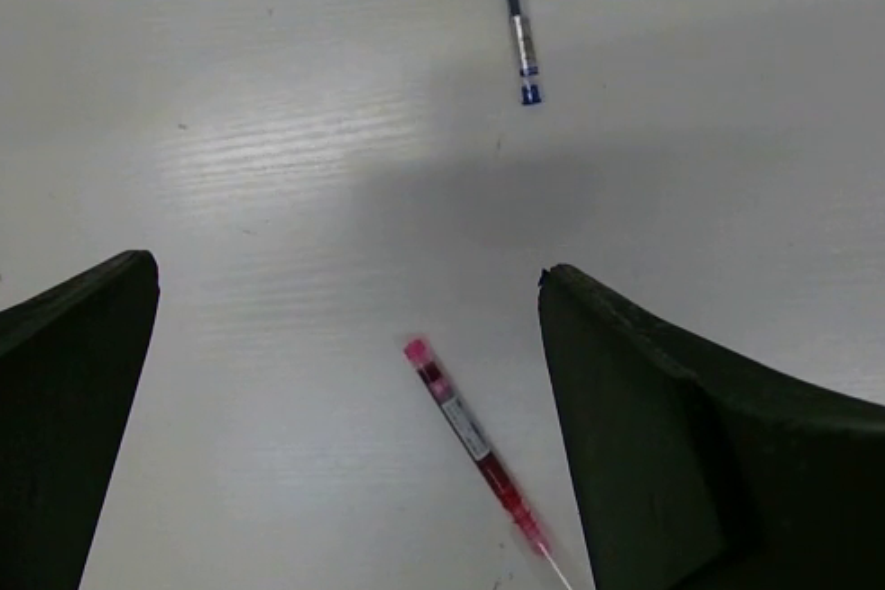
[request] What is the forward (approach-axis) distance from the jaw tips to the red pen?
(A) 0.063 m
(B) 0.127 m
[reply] A
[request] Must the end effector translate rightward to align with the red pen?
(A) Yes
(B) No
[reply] A
